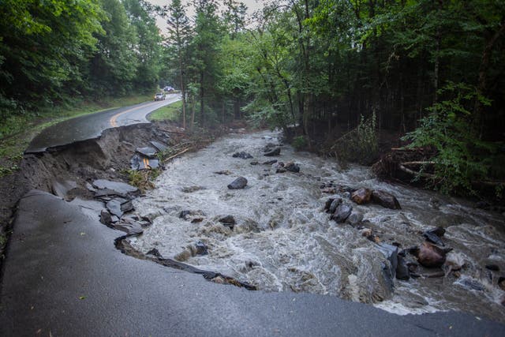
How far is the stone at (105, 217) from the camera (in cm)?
576.2
